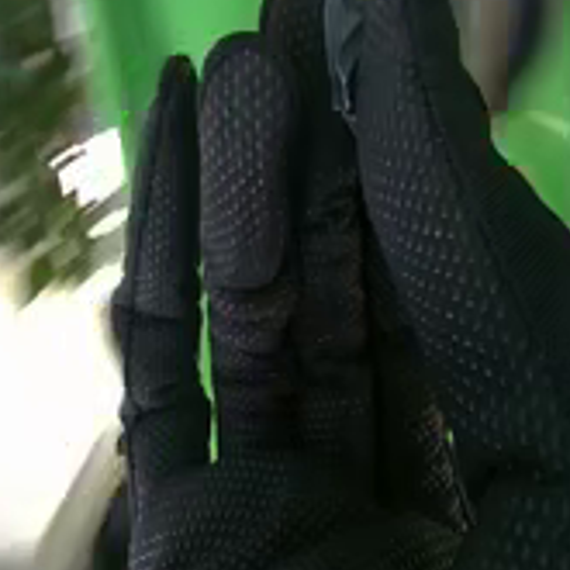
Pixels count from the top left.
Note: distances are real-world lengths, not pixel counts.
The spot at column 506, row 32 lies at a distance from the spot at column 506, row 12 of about 0.02 m.
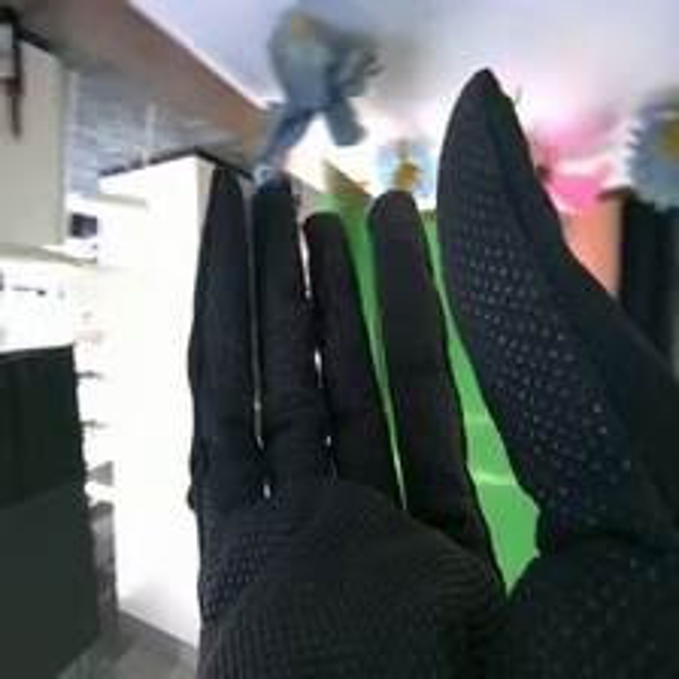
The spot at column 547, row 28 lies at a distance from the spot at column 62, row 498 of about 0.92 m.
